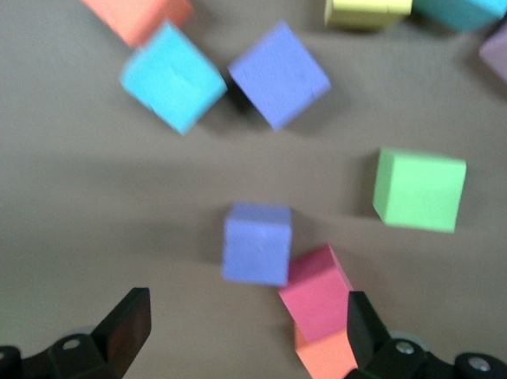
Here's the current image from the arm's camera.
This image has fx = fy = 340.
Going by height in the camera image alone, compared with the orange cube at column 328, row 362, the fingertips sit higher.
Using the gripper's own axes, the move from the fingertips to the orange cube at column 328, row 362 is 6.6cm right, 12.6cm down and 14.6cm forward.
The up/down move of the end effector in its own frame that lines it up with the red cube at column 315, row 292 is 5.3cm down.
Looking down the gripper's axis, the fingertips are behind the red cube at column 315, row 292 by 13.8cm.
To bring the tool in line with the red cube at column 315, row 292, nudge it right.
